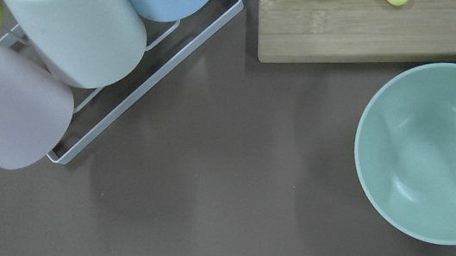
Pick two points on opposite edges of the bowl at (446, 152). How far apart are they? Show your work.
Real span ≈ 13.7 cm
Opposite edges: (446, 63), (446, 244)
Span in pixels = 244 − 63 = 181 px
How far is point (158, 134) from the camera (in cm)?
37.4
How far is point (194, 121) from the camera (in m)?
0.373
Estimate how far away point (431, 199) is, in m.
0.348
